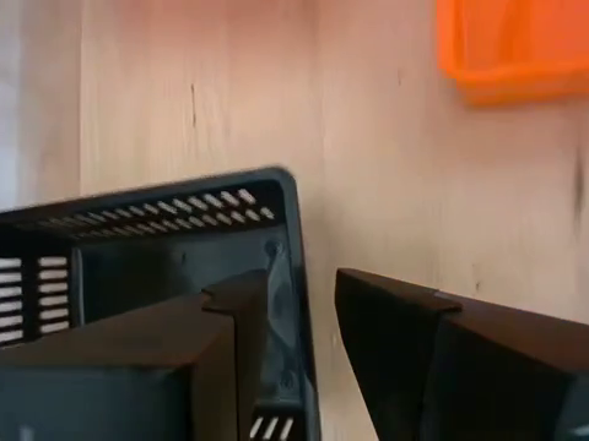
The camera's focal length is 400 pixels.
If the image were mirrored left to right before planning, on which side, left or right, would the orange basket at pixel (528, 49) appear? left
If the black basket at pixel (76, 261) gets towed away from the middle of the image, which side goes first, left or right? left
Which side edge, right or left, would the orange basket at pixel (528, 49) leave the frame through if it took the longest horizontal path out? left
